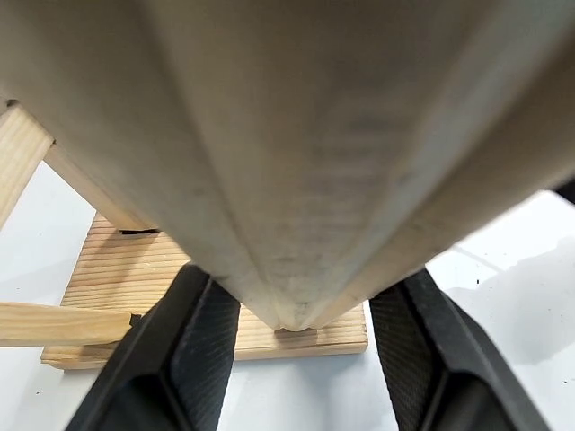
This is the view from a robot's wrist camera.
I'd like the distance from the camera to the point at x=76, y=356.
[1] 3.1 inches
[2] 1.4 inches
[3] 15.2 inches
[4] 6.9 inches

[4] 6.9 inches

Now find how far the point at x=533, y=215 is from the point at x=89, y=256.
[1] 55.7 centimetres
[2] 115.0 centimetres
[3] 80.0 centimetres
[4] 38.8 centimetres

[4] 38.8 centimetres

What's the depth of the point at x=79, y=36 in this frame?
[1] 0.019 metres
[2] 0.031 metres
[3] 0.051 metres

[2] 0.031 metres

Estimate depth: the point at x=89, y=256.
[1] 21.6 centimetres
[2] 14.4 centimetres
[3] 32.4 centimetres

[1] 21.6 centimetres

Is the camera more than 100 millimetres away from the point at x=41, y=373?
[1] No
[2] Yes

[2] Yes

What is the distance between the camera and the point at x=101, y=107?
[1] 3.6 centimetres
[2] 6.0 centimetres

[1] 3.6 centimetres

